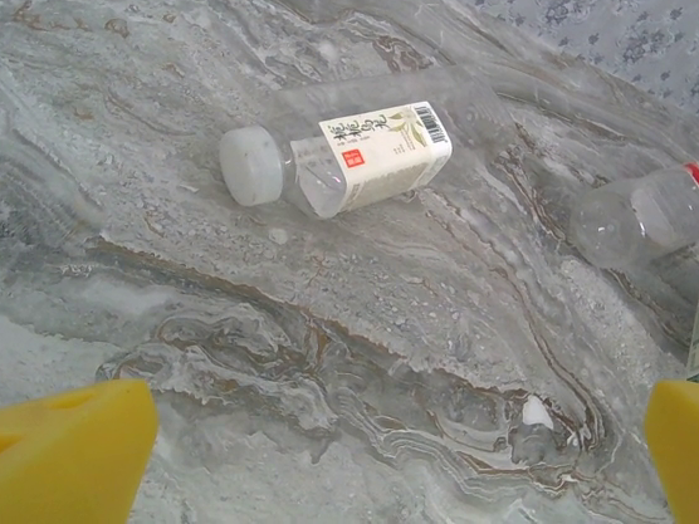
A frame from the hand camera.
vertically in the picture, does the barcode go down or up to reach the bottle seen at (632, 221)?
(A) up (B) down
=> B
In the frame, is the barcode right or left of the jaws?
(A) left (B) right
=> B
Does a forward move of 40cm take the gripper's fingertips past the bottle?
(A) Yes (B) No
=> A
